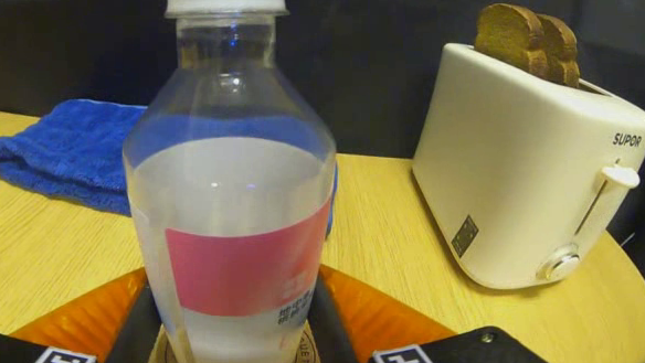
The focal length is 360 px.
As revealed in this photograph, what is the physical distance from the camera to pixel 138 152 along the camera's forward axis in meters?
0.07

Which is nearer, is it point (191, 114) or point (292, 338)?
point (191, 114)

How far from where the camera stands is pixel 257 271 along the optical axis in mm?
81

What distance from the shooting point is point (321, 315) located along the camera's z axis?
118mm

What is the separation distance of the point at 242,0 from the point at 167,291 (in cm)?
9.0

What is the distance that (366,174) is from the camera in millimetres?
378

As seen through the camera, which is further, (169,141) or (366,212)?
(366,212)

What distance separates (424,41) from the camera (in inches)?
13.30

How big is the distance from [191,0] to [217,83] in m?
0.02

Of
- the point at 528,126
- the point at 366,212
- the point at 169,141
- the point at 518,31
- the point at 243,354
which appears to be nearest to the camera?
the point at 169,141

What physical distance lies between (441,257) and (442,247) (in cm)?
1.4

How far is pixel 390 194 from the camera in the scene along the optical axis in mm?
348

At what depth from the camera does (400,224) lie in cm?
30.6

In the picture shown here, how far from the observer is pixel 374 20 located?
0.32 meters

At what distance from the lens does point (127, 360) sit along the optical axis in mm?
78

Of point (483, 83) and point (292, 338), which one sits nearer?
point (292, 338)

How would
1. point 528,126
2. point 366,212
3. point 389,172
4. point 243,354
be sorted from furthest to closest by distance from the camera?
point 389,172, point 366,212, point 528,126, point 243,354

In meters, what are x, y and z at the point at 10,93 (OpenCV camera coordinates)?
(-0.401, -0.115, 0.308)

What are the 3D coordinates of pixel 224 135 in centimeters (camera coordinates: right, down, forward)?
(-2.1, -1.1, 7.4)

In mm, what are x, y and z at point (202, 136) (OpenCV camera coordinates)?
(-26, -11, 73)

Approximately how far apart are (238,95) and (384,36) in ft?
0.99

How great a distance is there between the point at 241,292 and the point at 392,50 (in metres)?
0.33

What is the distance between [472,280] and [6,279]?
0.33 meters
